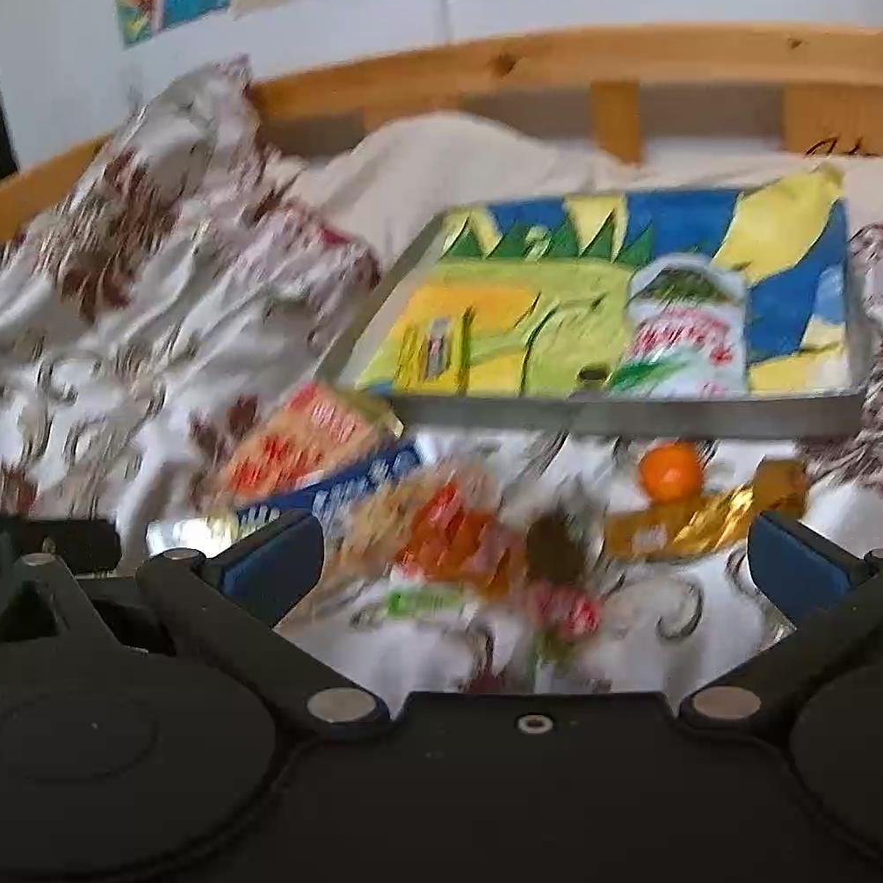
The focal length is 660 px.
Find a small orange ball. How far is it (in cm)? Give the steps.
Pixel: (671, 471)
Opposite edges: (639, 480), (702, 464)
Size in the image = √((702 - 639)² + (480 - 464)²) = 65 px
Real size ≈ 3.3 cm
Distance = focal length · real size / size in the image = 660 · 3.3 / 65 = 33.5 cm
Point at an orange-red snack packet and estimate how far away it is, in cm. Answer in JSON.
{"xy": [315, 435], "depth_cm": 38.4}
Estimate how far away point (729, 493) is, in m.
0.30
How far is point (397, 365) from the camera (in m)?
0.48
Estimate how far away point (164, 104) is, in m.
0.56
